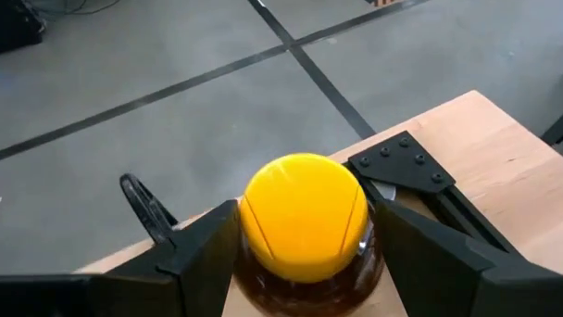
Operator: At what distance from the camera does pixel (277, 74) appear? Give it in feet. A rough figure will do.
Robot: around 5 feet
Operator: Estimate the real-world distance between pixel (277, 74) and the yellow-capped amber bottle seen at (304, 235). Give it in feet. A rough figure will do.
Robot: around 5 feet
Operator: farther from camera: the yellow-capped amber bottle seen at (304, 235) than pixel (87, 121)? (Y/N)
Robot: N
